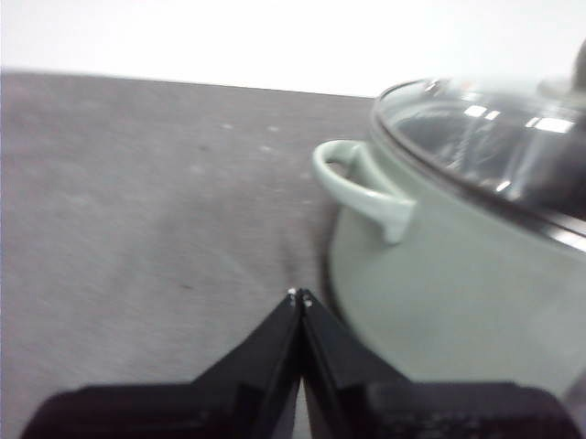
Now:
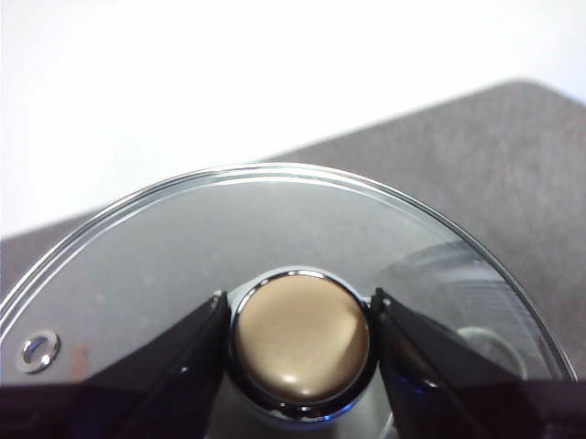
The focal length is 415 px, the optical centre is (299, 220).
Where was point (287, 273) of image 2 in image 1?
out of view
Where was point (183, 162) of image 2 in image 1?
[328, 57]
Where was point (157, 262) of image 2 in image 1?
out of view
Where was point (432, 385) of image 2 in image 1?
on the gripper
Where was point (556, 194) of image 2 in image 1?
out of view
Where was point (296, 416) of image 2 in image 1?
moved
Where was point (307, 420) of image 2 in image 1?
moved
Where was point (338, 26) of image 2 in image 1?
out of view
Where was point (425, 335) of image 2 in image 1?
on the gripper
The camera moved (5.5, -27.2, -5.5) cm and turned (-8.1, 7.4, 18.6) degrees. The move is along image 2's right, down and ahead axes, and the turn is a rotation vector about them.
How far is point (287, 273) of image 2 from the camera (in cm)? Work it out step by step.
Match in image 1: out of view, so can't triangulate
Depth by eye ≈ 12.2 cm
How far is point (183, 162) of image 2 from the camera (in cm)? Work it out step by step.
Match in image 1: (328, 57)
Lens distortion: small
Without the rotation = (328, 57) rotated by (8.1, -7.4, -18.6) degrees = (208, -8)
Disparity in y = -8 - 162 = -170 px
Pixels from centre = -8 - 220 = -228 px
Depth = (focal length × move down - pixels from centre × move ahead) / disparity = (415 × (-27.2) - (-228) × (-5.5)) / (-170) = (-11288 - 1254) / (-170) = -12542 / (-170) = 73.8 cm
